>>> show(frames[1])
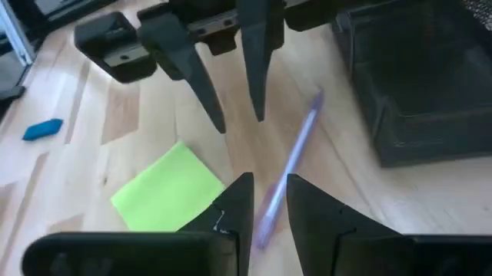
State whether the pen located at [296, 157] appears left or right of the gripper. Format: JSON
{"value": "right"}
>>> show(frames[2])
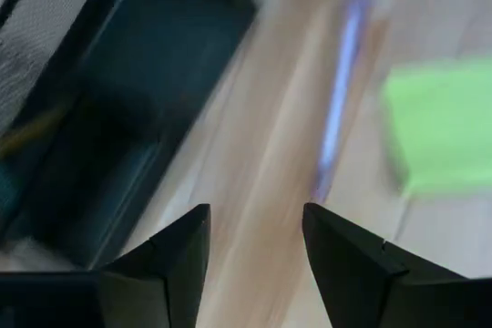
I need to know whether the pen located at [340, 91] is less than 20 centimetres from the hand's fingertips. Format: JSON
{"value": true}
